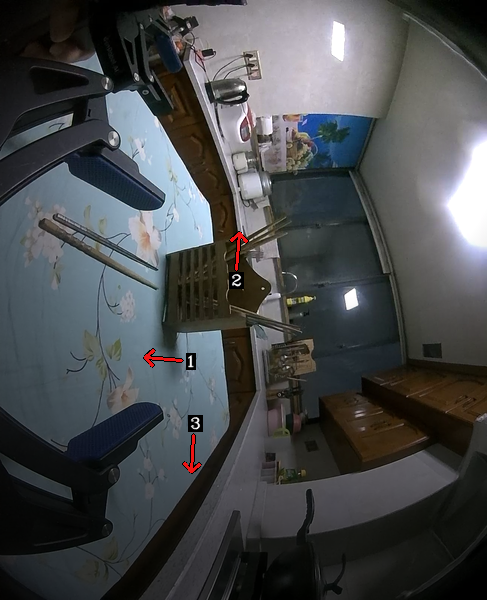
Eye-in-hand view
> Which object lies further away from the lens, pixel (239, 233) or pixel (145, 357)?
Pixel (239, 233) lies farther out.
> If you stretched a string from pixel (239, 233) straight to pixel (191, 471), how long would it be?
roughly 57.1in
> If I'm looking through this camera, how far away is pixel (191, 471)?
Pixel (191, 471) sits about 14.0in away.
